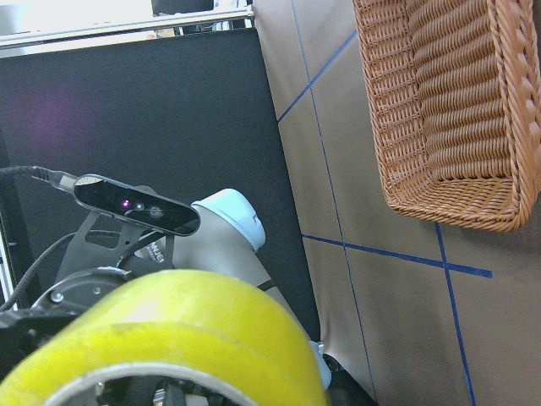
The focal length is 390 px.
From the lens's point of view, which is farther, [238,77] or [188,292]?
[238,77]

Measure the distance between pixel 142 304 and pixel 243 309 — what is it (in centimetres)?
3.0

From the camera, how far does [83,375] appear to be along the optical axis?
4.00 inches

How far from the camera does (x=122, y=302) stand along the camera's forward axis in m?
0.117

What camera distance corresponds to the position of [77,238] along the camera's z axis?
0.315 m

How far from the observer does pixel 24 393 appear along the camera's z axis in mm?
100

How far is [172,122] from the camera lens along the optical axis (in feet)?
4.253

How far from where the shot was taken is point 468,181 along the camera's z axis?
46.0cm

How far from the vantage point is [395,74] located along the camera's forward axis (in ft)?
1.731

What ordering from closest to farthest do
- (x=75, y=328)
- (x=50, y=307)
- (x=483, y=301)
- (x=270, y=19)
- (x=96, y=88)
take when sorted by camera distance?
(x=75, y=328)
(x=50, y=307)
(x=483, y=301)
(x=270, y=19)
(x=96, y=88)

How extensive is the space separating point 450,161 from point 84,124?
113.0 cm

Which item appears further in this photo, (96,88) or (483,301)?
(96,88)

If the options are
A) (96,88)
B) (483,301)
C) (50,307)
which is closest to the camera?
(50,307)

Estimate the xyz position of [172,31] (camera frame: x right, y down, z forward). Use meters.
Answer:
(-0.330, -0.564, 1.297)

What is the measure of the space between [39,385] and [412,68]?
53.9cm

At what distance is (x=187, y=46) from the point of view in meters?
1.306

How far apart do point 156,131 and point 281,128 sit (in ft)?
1.354

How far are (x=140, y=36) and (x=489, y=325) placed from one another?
126.3 centimetres

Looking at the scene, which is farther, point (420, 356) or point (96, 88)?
point (96, 88)

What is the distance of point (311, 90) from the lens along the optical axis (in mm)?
955

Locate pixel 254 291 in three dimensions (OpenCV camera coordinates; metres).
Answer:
(-0.006, 0.032, 0.140)

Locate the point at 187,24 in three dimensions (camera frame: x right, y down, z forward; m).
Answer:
(-0.279, -0.584, 1.291)

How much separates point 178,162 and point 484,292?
1.020 metres
